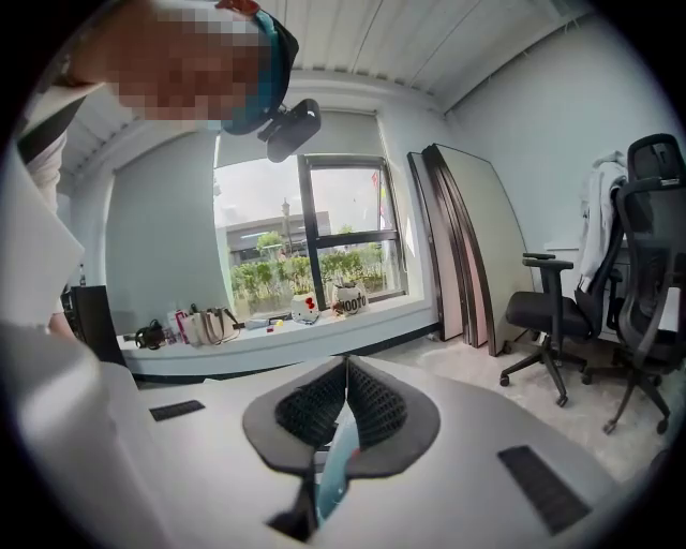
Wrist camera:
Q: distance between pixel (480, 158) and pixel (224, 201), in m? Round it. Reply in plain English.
It's about 2.8 meters.

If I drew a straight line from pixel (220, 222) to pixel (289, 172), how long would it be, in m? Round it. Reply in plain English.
That's roughly 0.9 meters.

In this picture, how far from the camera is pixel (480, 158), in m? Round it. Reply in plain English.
About 1.3 meters from the camera.

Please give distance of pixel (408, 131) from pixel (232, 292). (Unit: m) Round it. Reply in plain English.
Roughly 2.6 meters in a straight line.

